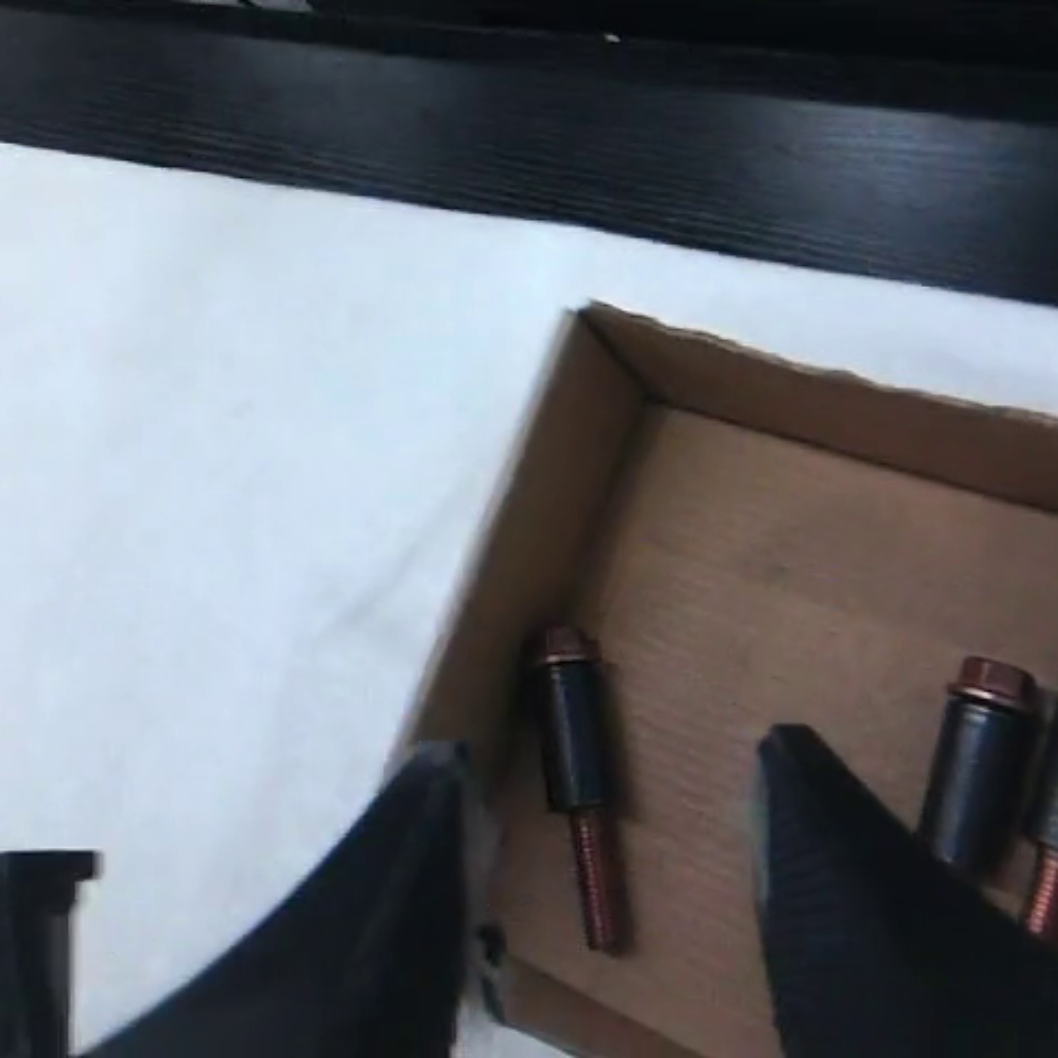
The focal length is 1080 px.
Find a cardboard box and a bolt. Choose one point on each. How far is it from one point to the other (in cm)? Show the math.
Cardboard box: at (783, 541), depth ~ 24.8 cm
Bolt: at (567, 699), depth ~ 24.2 cm
Difference across the image ~ 6.1 cm
Depth difference = 24.8 - 24.2 = 0.6 cm
Total distance = sqrt(difference across the image**2 + depth difference**2) = sqrt(6.1**2 + 0.6**2) = 6.1 cm
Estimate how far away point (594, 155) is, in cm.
29.0
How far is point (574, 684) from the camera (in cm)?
24.3
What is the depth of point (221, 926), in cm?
26.4
